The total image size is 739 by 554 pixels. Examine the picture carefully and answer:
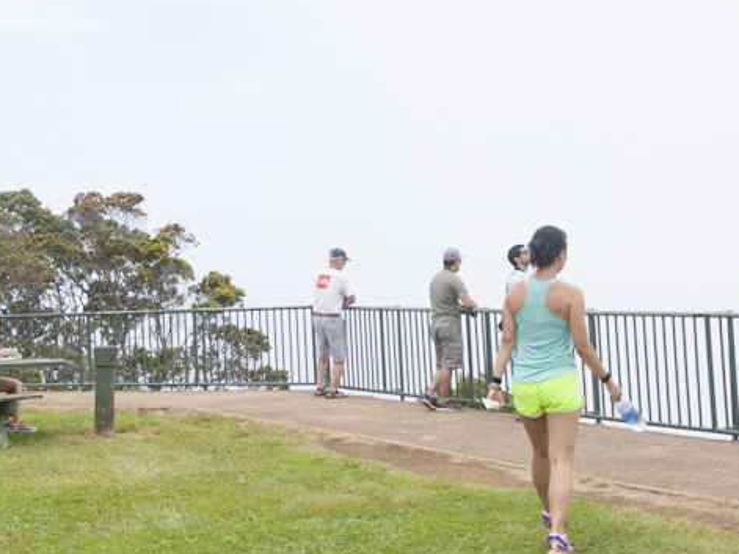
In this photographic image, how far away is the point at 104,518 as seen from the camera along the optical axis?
24.6 feet

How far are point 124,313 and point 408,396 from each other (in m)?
5.15

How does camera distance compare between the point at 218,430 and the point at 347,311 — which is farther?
the point at 347,311

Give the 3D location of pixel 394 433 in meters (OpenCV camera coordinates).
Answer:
(0.24, 1.59, 11.96)

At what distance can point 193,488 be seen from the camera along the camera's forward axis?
8541 millimetres

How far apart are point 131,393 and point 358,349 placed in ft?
12.3

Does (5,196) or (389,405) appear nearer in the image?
(389,405)

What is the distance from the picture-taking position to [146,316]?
17953mm

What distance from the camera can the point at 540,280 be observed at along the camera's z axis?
21.5 ft

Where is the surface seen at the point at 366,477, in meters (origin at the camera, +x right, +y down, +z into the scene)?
(-0.04, 1.53, 8.97)

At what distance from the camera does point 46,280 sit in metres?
28.0

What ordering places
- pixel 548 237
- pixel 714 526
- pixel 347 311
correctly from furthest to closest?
pixel 347 311 > pixel 714 526 > pixel 548 237

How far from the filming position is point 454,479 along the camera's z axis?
362 inches

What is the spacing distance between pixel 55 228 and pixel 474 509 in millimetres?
23377

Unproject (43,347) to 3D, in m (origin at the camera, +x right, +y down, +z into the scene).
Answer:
(-5.23, 1.15, 18.20)

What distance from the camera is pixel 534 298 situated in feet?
21.4

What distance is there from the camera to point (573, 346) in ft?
21.4

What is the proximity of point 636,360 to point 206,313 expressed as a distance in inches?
297

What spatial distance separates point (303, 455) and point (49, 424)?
3.78 metres

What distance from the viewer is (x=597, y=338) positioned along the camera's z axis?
12.9m

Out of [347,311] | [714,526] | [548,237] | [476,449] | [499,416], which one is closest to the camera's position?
[548,237]

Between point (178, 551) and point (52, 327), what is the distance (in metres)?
12.2

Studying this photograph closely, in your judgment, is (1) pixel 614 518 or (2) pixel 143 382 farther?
(2) pixel 143 382
